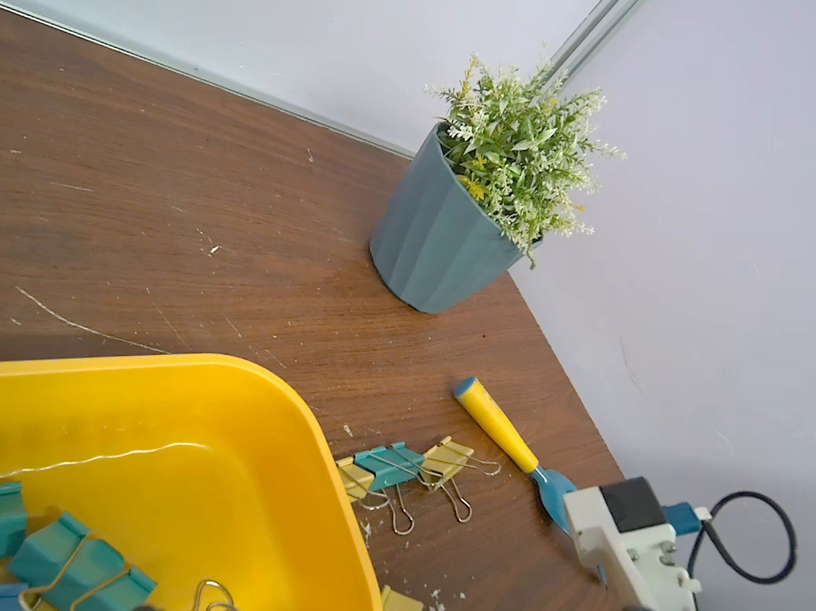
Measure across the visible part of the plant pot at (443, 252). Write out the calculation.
Actual size ≈ 11.5 cm
Opposite edges: (401, 181), (469, 295)
Apparent size = √((469 - 401)² + (295 - 181)²) = 133 px
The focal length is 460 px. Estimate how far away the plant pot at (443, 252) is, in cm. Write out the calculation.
Distance = focal length · actual size / apparent size = 460 · 11.5 / 133 = 39.8 cm
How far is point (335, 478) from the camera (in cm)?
22.6
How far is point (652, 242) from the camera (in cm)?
58.3
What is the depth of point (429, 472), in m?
0.348
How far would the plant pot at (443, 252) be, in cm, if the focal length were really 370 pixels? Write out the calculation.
Distance = focal length · actual size / apparent size = 370 · 11.5 / 133 = 32.0 cm
